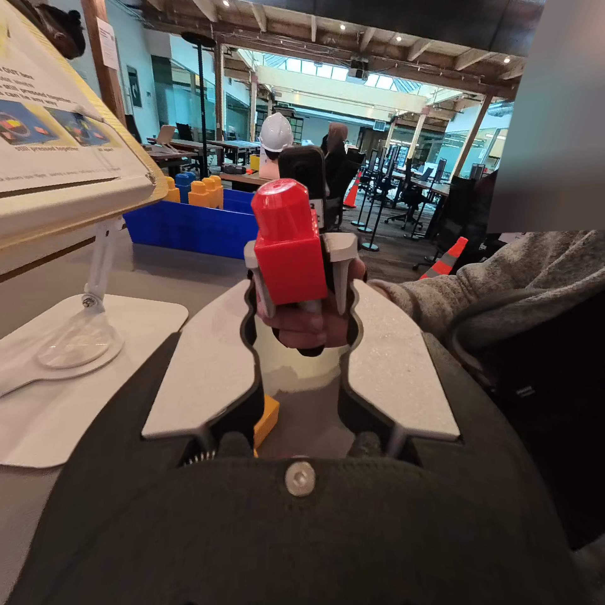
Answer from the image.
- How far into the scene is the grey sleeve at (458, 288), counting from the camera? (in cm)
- about 37 centimeters
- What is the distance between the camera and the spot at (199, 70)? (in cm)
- about 319 centimeters
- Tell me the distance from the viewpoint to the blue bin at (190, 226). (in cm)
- about 51 centimeters
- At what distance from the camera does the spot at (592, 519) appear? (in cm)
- about 18 centimeters
